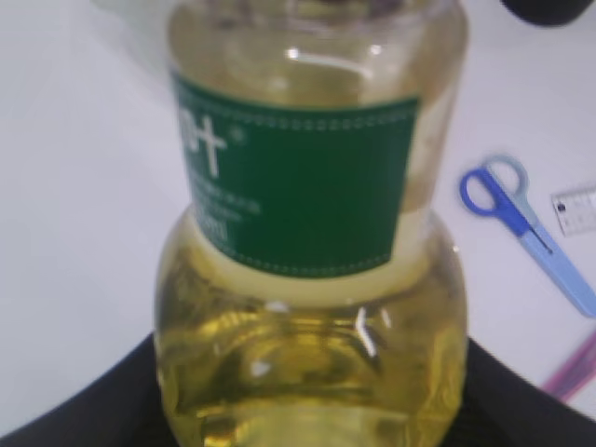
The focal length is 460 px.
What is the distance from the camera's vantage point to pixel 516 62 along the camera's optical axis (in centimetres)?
35.9

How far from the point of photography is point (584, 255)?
0.32m

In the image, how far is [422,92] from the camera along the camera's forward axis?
0.34 meters

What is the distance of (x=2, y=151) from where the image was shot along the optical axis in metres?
0.33

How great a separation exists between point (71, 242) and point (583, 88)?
15.46 inches

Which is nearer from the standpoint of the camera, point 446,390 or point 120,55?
point 446,390

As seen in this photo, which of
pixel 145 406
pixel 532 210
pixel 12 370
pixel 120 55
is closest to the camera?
pixel 145 406

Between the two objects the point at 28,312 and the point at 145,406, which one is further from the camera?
the point at 28,312

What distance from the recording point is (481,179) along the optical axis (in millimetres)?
329

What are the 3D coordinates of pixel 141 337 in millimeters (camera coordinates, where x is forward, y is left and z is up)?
(297, 101, -83)

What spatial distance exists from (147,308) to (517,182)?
271mm

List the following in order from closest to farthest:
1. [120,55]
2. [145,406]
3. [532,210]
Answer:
1. [145,406]
2. [532,210]
3. [120,55]

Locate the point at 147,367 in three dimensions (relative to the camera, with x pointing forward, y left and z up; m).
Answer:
(0.084, 0.027, -0.029)

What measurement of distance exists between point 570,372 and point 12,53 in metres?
0.45

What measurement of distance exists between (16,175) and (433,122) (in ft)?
0.99

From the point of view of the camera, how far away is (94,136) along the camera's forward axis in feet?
1.10

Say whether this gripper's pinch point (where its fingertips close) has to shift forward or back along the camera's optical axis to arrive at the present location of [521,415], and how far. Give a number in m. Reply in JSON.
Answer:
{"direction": "back", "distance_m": 0.052}

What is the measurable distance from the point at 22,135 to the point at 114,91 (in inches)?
2.79

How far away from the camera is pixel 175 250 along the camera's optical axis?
1.044 ft

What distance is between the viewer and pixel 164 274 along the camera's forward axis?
1.020ft

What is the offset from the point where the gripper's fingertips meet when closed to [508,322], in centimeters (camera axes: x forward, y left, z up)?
(18.5, -13.7, -4.4)

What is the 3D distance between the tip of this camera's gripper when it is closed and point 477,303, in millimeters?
224

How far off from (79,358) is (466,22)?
37.1cm

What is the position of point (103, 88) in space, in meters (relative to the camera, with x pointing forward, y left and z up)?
(0.344, 0.145, 0.089)

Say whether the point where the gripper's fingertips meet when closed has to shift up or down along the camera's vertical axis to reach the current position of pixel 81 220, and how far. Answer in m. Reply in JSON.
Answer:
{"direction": "up", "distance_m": 0.024}

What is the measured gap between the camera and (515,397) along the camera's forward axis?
74 mm

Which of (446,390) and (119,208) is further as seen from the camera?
(119,208)
